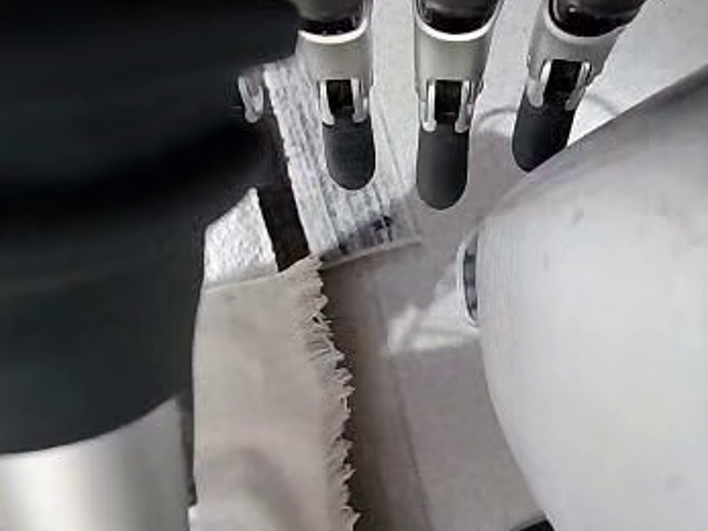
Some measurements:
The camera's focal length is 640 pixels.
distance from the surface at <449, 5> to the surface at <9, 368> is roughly 113 millimetres
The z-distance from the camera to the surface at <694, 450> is 92 millimetres.
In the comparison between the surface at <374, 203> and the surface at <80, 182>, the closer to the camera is the surface at <80, 182>.
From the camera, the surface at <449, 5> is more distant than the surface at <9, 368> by 68 millimetres.
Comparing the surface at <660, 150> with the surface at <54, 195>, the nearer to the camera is the surface at <54, 195>.
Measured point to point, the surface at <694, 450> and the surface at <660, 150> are 47 millimetres apart.
